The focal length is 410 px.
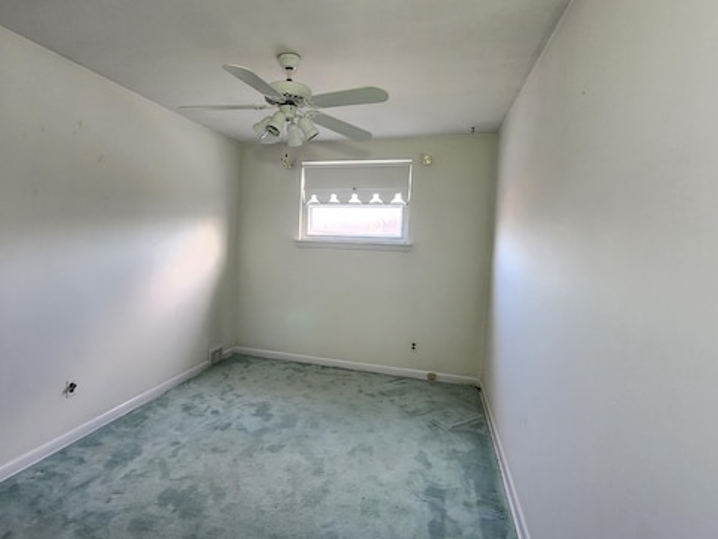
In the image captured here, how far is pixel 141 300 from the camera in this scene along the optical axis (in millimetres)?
3044

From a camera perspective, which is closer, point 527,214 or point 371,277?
point 527,214

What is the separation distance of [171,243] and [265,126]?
1648mm

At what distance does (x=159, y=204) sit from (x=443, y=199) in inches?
103

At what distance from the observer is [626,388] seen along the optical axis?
1.09m

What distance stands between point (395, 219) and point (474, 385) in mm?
1813

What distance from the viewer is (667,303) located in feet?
3.05

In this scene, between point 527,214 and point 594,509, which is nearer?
point 594,509

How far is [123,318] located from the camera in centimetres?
286

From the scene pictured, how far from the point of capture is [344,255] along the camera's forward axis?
14.2 ft

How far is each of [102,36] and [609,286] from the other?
253 cm

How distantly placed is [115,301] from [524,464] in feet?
9.04

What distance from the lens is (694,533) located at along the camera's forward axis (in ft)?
2.64

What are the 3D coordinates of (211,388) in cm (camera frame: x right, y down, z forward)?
(-134, 107, 353)

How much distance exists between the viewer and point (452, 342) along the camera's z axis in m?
4.17

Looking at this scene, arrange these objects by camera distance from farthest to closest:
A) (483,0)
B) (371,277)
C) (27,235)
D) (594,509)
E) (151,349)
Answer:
(371,277), (151,349), (27,235), (483,0), (594,509)

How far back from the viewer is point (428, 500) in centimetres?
228

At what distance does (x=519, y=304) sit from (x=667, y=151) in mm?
1580

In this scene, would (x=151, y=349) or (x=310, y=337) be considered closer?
(x=151, y=349)

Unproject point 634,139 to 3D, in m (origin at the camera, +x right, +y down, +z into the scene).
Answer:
(0.68, -0.33, 1.11)

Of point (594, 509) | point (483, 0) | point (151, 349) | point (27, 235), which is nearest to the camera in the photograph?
point (594, 509)

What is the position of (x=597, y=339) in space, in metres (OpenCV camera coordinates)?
(0.69, 0.20, 1.29)

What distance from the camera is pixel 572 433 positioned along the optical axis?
1.45m
